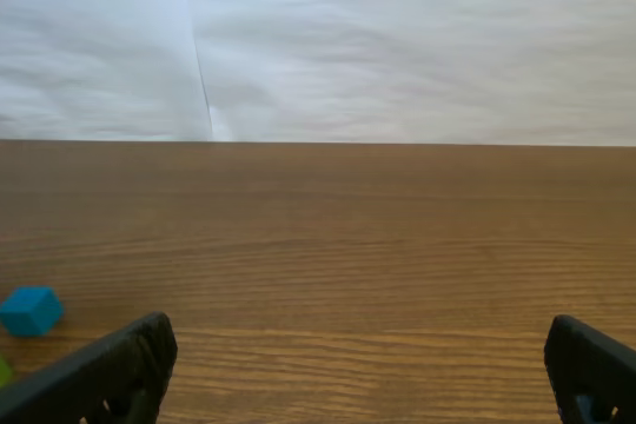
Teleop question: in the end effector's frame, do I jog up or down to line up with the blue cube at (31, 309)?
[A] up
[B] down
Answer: B
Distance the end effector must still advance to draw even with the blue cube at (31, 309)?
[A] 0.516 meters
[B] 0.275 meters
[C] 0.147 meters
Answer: C
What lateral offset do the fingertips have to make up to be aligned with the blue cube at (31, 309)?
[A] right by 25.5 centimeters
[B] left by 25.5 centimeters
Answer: B
